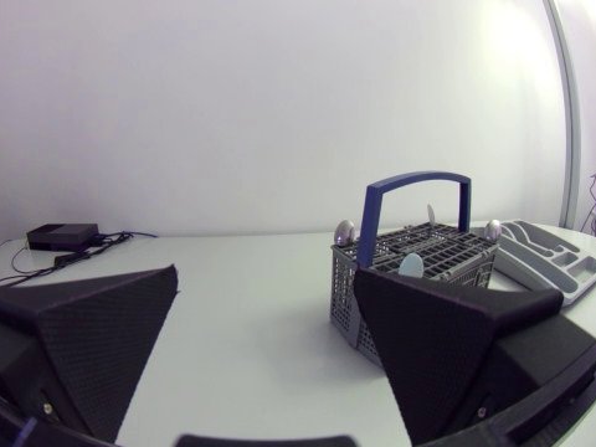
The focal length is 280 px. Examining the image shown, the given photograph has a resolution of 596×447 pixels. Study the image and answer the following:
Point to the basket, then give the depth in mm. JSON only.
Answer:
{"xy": [440, 257], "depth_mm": 314}

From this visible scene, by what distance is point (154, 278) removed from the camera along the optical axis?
8.1 centimetres

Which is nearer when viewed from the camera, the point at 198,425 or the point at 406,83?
the point at 198,425

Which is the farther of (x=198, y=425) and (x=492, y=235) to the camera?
(x=492, y=235)

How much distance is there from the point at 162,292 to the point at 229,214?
2.345ft

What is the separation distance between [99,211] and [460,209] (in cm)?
94.0

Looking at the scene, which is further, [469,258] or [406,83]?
[406,83]

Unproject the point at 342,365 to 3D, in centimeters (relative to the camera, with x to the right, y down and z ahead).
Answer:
(5.7, 17.2, 30.8)

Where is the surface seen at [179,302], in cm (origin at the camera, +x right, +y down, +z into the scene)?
(-19.8, 13.8, 43.7)

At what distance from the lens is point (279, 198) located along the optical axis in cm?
78.9

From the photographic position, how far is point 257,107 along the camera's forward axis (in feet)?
2.336

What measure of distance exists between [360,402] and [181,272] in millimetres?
443

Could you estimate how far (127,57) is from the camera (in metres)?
0.613

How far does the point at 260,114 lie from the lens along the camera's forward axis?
2.358ft

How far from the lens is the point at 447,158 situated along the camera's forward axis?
2.694 feet

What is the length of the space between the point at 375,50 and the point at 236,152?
1.698 feet

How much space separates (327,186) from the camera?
2.616 ft

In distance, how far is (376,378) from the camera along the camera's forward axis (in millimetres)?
283
